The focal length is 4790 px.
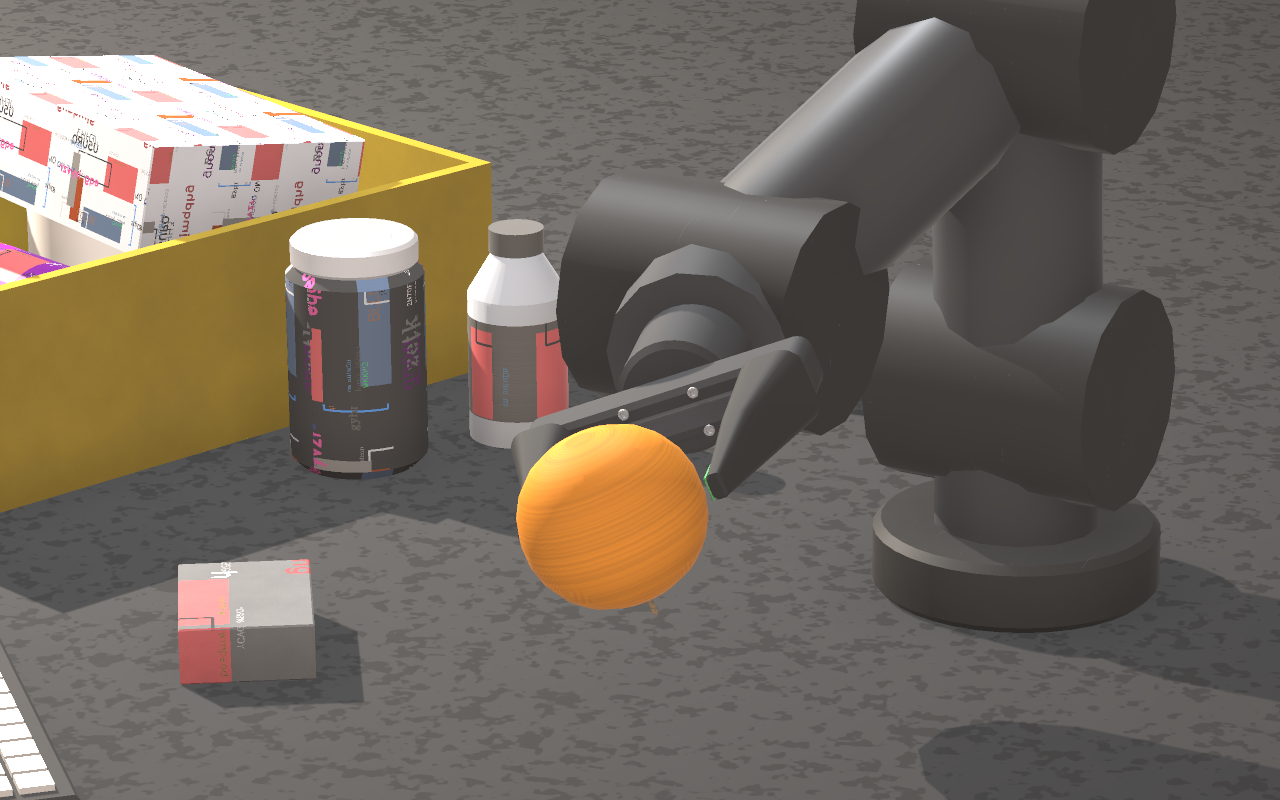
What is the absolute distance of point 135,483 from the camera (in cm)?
254.7

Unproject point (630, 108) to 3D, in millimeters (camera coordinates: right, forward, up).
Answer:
(-6, 3249, 198)

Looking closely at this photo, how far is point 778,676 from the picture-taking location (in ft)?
7.494

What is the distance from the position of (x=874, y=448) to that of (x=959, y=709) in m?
0.176

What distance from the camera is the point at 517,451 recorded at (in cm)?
211.9

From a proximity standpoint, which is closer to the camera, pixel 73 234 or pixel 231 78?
pixel 73 234

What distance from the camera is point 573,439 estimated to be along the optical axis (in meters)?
2.014

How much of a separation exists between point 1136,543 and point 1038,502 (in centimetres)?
5.4

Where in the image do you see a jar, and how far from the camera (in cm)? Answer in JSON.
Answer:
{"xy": [356, 348], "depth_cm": 252.0}

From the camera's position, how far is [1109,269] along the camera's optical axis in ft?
9.501

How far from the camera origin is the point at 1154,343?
2353 millimetres

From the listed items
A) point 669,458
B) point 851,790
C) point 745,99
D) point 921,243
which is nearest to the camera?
point 669,458

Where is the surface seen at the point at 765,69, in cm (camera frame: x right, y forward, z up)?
(8.8, 334.4, 23.1)

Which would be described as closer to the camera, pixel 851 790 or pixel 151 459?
pixel 851 790

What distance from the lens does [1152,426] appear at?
2.368 metres

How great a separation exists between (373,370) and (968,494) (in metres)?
0.355

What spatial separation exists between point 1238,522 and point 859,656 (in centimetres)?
27.3

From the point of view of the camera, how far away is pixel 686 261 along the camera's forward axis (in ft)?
7.178
